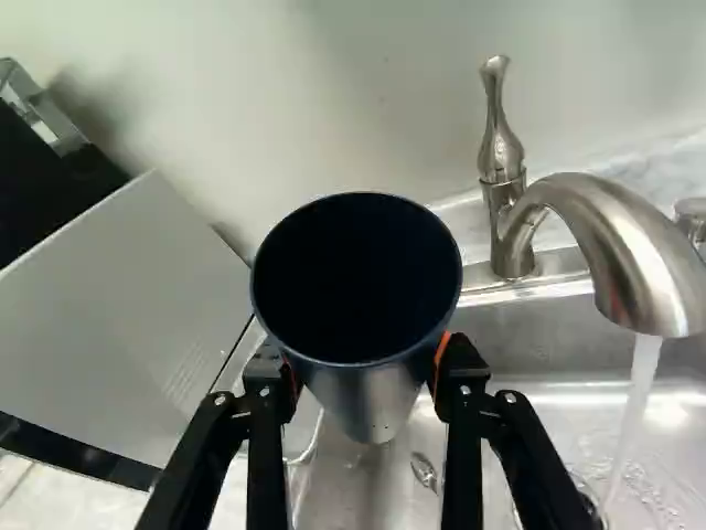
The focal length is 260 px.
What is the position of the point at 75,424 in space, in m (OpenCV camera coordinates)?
(-0.325, 0.168, 0.287)

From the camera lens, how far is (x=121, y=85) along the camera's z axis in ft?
1.318

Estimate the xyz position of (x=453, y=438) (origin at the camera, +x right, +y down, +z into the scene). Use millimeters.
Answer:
(35, 63, 102)

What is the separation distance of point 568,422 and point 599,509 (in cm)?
10.8

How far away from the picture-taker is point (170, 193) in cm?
43.2

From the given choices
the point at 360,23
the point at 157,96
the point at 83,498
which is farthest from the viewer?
the point at 83,498

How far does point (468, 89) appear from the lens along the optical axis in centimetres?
33.6

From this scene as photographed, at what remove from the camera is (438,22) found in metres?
0.296

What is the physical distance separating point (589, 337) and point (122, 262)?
0.659m

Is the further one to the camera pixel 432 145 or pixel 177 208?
pixel 177 208

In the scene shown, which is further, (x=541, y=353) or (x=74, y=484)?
(x=74, y=484)

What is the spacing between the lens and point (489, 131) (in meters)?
0.273

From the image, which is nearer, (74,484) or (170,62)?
(170,62)

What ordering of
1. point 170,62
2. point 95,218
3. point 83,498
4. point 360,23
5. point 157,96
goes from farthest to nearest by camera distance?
point 83,498, point 157,96, point 170,62, point 95,218, point 360,23

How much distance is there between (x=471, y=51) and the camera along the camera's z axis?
309 millimetres

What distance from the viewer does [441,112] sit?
35.7 centimetres

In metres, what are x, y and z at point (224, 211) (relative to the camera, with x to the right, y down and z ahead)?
(-0.286, -0.132, 0.543)

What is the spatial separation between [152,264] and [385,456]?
19.12 inches

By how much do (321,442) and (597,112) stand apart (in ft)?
1.798

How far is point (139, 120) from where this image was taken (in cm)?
43.8

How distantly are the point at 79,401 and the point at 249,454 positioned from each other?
0.354m

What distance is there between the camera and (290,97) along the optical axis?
377 millimetres

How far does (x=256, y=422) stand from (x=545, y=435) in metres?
0.116
